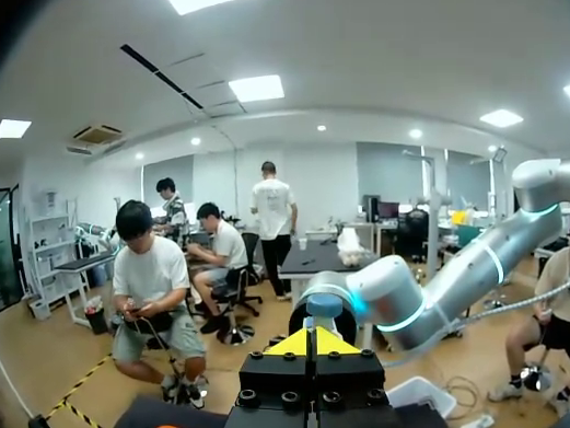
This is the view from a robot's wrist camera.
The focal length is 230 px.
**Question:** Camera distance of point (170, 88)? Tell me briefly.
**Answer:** Looks like 7.2 ft.

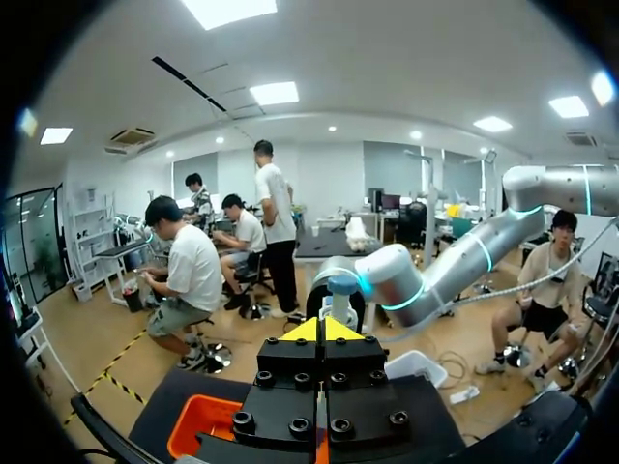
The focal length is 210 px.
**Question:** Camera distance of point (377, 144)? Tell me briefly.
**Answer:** Looks like 15.2 ft.

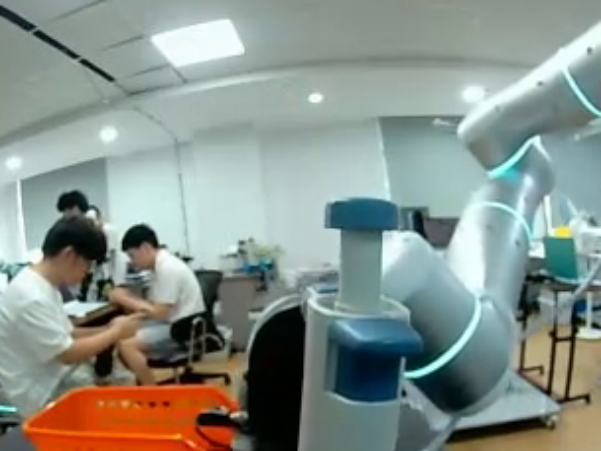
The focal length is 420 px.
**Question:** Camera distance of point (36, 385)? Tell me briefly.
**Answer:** Looks like 3.9 ft.

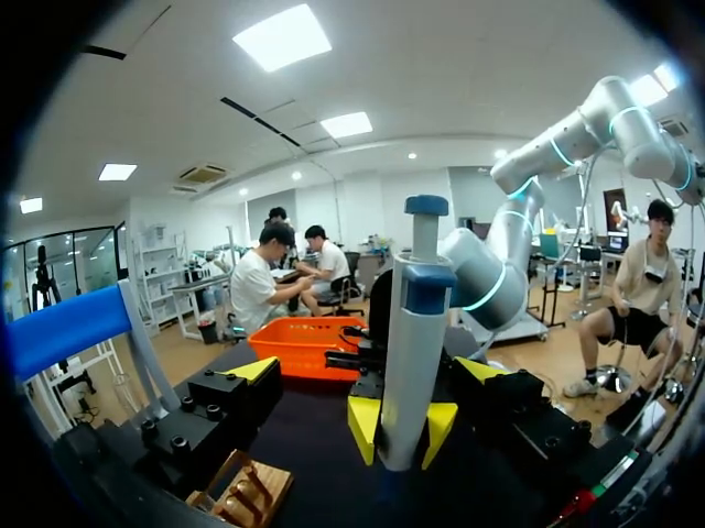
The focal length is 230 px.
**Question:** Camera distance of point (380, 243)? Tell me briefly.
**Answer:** Looks like 13.5 ft.

